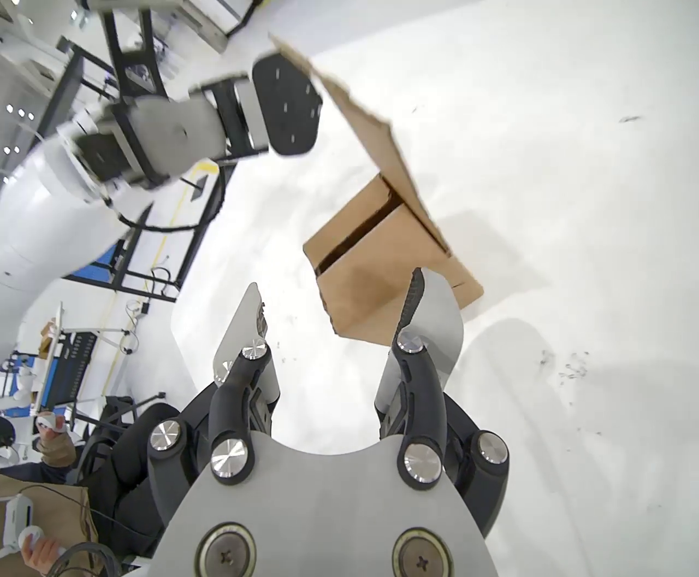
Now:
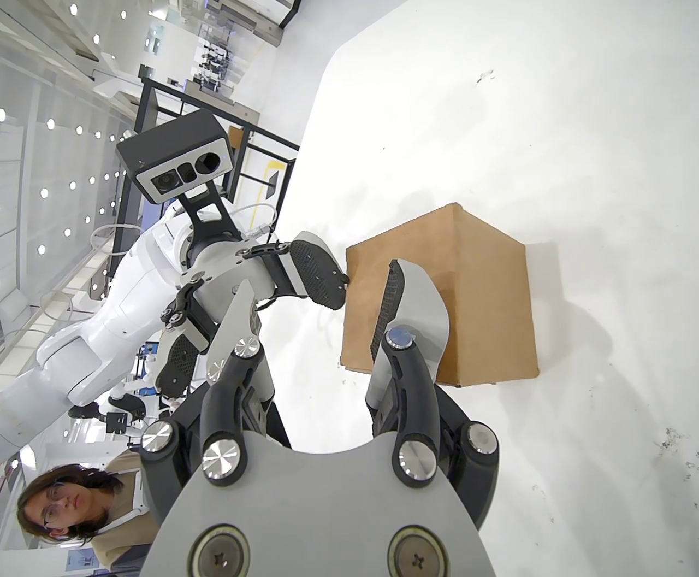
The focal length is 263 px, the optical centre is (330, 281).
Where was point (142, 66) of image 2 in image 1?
[63, 39]
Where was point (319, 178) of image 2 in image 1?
[264, 176]
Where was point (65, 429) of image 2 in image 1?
out of view
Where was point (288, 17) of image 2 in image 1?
[236, 28]
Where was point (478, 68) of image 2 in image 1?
[412, 104]
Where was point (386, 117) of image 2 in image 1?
[335, 131]
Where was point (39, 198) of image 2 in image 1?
out of view
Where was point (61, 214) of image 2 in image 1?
out of view
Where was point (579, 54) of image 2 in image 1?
[481, 106]
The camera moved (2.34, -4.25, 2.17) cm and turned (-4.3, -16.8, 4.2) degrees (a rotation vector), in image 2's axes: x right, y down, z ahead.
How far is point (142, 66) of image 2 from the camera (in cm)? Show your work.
Same point in image 1: (63, 39)
Lens distortion: too large to triangulate
Depth by eye ~ 371.1 cm
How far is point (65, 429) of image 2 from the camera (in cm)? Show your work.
Same point in image 1: out of view, so can't triangulate
Depth by eye ~ 382.6 cm
